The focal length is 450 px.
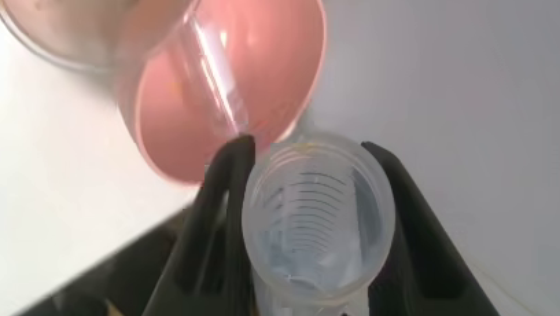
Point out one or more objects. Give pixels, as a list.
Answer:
- clear empty tube (315, 232)

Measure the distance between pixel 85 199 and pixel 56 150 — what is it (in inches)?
2.18

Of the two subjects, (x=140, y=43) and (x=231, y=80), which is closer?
(x=140, y=43)

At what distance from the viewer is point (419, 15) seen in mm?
320

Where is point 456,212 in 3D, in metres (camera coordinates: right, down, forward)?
(0.154, 0.048, 0.392)

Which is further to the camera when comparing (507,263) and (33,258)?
(507,263)

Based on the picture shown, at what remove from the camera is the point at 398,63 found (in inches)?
14.04

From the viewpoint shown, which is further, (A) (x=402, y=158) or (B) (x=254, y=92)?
(A) (x=402, y=158)

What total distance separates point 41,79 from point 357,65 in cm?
24.9

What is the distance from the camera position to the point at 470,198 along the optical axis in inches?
14.61

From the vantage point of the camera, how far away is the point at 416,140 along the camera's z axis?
384 millimetres

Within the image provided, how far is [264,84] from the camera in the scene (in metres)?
0.344

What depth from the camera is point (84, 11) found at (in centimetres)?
25.6

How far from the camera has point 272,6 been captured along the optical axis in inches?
11.82

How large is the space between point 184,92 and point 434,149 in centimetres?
20.7

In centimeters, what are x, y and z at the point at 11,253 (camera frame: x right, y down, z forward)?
(-19.4, 6.9, 31.2)

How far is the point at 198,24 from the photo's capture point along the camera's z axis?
0.928 ft

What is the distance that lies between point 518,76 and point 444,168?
108mm
